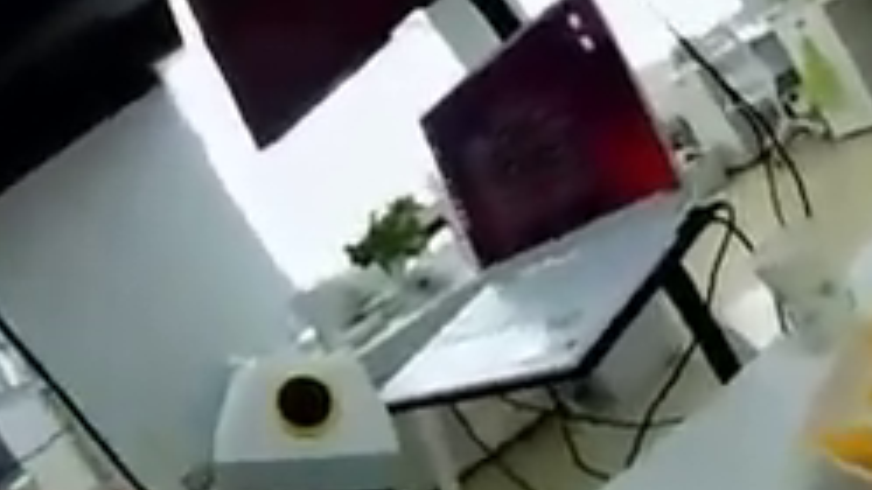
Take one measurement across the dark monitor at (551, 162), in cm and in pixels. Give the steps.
Real span ≈ 21.5 cm
Endpoints: (500, 50), (580, 225)
Span in pixels = √((580 − 500)² + (225 − 50)²) = 192 px
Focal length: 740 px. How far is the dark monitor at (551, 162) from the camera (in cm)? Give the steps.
Distance from the camera = focal length × real span / span in pixels = 740 × 21.5 / 192 = 82.9 cm
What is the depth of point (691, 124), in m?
4.601
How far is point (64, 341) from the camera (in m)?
4.238
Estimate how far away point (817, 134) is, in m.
3.812
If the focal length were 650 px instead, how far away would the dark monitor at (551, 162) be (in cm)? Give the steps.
Distance from the camera = focal length × real span / span in pixels = 650 × 21.5 / 192 = 72.8 cm
